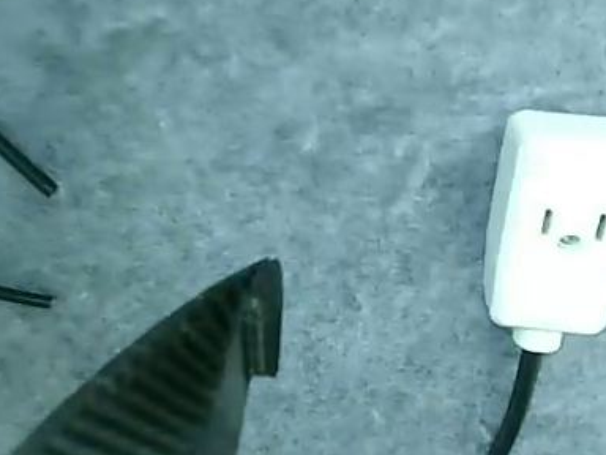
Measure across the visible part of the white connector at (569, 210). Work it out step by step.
True span: about 6.1 cm
Edges: (543, 353), (587, 116)
Span in the image = sqrt((587 - 543)^2 + (353 - 116)^2) = 241 px
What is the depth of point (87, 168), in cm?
17.8
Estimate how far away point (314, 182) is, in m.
0.178
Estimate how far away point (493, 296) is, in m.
0.165
